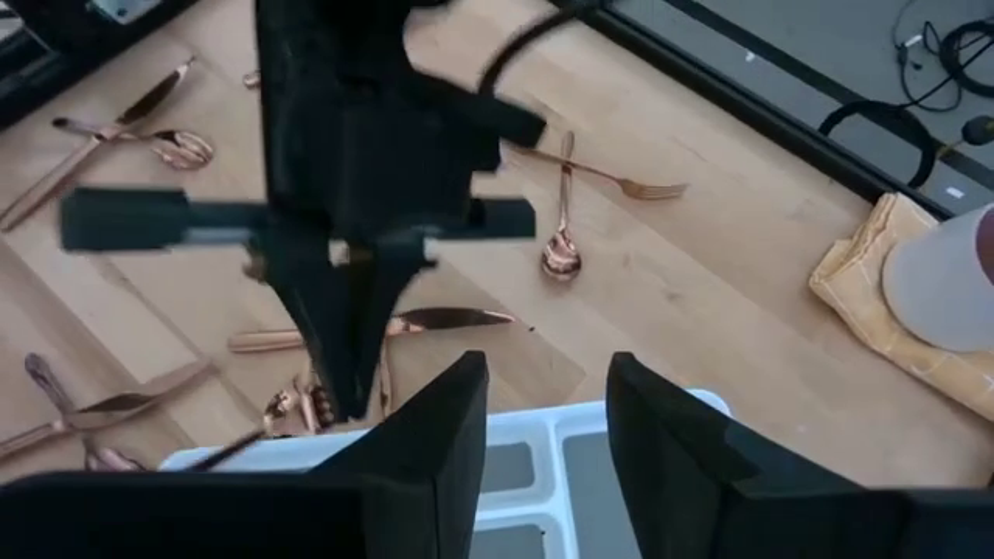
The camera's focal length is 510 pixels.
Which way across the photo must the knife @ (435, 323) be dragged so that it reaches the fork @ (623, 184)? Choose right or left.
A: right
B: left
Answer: A
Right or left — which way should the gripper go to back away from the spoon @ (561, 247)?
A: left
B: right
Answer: A
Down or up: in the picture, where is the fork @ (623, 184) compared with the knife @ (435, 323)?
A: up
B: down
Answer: A
